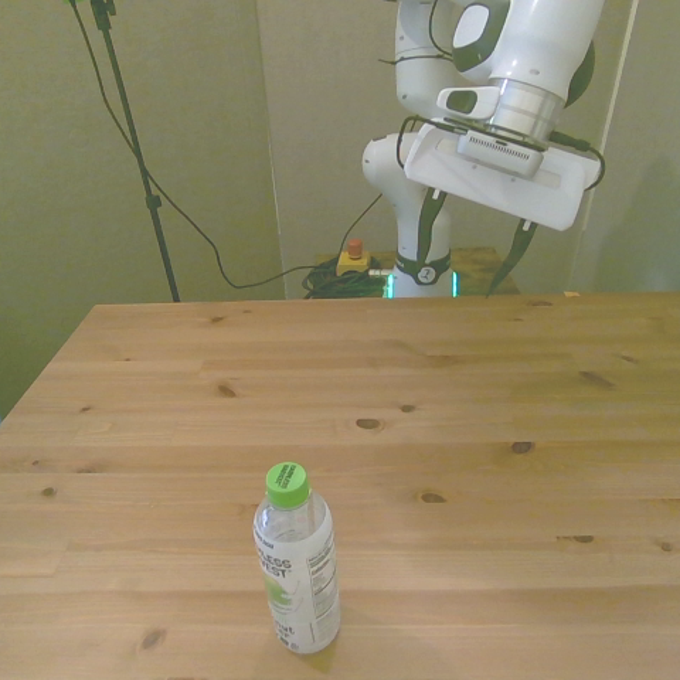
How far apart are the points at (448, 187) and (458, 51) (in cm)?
15.5
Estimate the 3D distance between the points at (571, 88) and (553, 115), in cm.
11.8
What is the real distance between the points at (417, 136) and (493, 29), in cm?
13.1
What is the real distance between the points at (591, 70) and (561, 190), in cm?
17.9
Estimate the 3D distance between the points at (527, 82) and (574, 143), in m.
0.086
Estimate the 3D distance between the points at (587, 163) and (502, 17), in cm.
17.7
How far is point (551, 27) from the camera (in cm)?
53.7
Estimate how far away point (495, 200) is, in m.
0.614
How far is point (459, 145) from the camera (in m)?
0.614
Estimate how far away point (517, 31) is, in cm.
55.4
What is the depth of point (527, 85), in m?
0.567
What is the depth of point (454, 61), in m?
0.648
